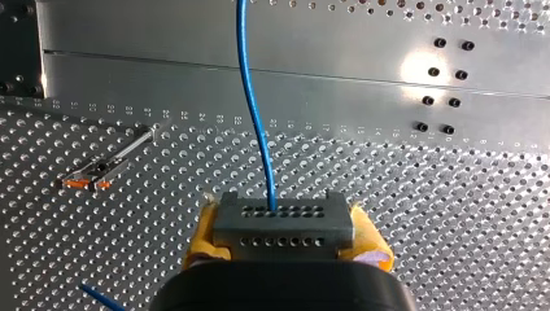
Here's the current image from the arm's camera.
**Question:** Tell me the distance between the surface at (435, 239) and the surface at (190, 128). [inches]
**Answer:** 12.8 in

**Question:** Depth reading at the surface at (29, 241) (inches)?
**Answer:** Around 19.0 in.

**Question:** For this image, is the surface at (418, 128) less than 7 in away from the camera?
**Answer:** No.

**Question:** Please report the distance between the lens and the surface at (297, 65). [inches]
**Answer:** Somewhere near 16.5 in.

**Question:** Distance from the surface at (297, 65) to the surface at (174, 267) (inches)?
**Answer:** Best guess: 11.6 in.

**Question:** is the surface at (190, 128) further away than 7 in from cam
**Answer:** Yes.

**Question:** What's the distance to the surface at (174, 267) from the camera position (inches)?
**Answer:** Somewhere near 19.6 in.

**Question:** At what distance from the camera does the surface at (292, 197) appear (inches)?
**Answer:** Looks like 18.4 in.

